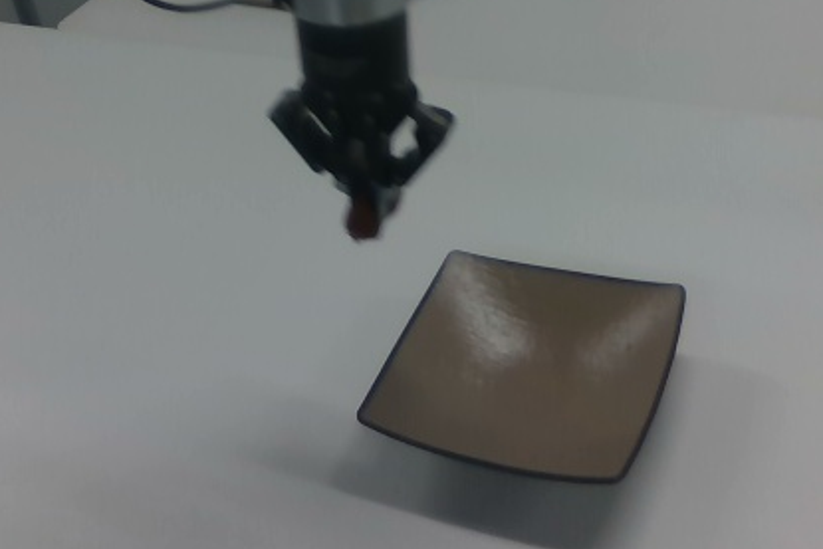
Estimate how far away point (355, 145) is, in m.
0.853
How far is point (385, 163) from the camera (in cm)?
83.2
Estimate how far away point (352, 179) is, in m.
0.852
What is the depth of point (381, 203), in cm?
85.5
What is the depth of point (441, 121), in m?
0.803
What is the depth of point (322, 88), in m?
0.780
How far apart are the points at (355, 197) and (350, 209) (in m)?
0.012
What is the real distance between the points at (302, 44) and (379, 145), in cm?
9.1
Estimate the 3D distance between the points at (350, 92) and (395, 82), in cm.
3.1
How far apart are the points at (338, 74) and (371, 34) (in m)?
0.035
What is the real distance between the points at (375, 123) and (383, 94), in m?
0.021
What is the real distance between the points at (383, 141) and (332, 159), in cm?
4.8
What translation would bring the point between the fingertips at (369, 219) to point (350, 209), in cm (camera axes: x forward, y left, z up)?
-1.3, 1.5, 0.8
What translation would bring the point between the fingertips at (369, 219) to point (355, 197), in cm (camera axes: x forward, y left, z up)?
-1.9, 1.0, 1.7
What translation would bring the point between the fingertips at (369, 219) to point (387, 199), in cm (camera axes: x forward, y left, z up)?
-2.5, -1.2, 1.6
